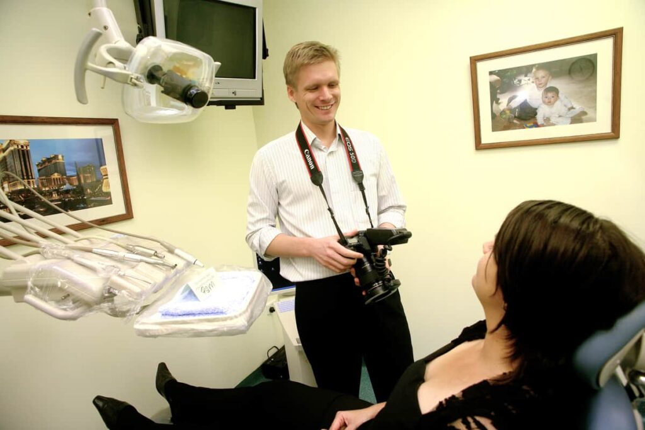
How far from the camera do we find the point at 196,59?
2.56 feet

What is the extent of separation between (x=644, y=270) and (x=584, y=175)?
4.01 ft

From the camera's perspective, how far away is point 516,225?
27.4 inches

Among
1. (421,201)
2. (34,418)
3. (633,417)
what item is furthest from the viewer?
(421,201)

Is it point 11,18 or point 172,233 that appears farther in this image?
point 172,233

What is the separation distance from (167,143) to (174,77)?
1.31m

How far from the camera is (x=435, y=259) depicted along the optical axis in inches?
80.5

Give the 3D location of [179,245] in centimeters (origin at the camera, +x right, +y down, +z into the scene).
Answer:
(-81, 17, 198)

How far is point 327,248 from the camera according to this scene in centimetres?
114

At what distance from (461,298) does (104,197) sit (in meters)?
1.94

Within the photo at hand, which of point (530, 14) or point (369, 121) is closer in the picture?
point (530, 14)

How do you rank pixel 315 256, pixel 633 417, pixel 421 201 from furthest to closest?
1. pixel 421 201
2. pixel 315 256
3. pixel 633 417

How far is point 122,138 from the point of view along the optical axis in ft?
5.57

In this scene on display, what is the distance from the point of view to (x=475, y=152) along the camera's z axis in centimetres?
183

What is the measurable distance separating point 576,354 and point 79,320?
1.78 metres

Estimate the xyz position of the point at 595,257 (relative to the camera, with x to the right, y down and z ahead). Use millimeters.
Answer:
(474, 73, 607)

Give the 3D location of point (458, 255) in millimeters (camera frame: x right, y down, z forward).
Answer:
(769, 232, 1978)

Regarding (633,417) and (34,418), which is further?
(34,418)

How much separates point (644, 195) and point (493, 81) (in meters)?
0.83

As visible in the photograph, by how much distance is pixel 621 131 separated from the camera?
60.0 inches

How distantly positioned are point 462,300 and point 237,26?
6.28 feet

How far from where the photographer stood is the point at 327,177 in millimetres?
1321

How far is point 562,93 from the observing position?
1.59 m
